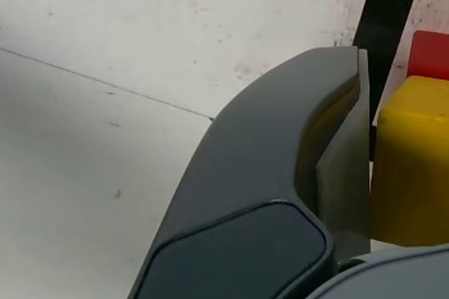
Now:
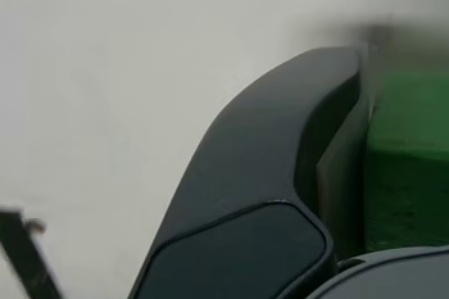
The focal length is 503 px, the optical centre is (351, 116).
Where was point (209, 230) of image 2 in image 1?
on the gripper
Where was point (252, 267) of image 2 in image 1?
on the gripper
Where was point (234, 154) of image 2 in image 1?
on the gripper
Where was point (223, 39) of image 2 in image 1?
out of view
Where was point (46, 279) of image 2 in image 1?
out of view
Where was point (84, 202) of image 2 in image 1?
out of view
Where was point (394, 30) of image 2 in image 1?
out of view
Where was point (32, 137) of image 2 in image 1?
out of view
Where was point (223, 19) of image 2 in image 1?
out of view
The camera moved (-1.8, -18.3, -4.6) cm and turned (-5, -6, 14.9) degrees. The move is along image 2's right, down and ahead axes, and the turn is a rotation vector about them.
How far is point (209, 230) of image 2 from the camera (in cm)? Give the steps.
In image 1: it moves with the camera, so can't triangulate
Depth by eye ≈ 7.3 cm
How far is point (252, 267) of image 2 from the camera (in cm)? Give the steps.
In image 1: it moves with the camera, so can't triangulate
Depth by eye ≈ 6.7 cm
